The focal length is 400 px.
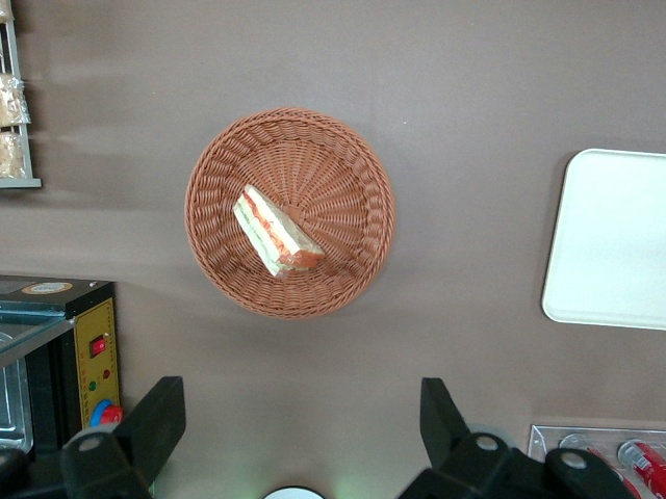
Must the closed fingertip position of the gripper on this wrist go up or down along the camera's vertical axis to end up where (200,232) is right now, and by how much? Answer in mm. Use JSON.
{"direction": "up", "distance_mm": 85}

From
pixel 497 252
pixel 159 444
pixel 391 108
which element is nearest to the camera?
pixel 159 444

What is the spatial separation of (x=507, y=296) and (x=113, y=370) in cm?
63.8

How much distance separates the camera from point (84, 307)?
0.567 meters

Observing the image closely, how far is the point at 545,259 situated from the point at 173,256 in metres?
0.579

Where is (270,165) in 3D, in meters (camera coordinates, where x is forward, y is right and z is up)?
(0.587, -0.096, 0.130)

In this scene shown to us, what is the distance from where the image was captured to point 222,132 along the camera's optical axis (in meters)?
0.540

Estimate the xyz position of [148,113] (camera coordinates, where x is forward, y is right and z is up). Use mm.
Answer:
(591, -276, 208)

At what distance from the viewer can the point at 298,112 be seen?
533 mm

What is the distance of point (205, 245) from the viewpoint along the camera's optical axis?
58.3 centimetres

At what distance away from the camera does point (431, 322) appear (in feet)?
2.114

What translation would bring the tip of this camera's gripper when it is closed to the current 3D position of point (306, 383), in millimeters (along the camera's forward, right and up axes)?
(507, -37, -161)

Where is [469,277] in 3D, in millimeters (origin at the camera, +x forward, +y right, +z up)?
(628, 209, -35)

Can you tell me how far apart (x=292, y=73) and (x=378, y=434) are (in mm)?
592

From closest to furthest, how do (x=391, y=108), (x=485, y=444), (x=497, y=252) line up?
(x=485, y=444) < (x=391, y=108) < (x=497, y=252)

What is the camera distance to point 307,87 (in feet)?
1.896

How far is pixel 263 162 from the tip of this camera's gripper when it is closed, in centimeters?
47.2

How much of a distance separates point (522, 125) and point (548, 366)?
0.385m

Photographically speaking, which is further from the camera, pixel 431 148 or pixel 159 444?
pixel 431 148

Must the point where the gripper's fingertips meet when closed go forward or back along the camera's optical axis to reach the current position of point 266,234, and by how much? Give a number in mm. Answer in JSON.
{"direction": "forward", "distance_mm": 362}

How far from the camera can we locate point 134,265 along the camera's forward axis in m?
0.638

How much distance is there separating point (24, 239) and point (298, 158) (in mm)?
455

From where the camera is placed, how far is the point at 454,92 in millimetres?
574

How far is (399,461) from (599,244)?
481mm

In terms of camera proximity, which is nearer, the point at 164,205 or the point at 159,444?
the point at 159,444

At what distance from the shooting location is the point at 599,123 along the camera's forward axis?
57.8cm

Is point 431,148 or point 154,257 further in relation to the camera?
point 154,257
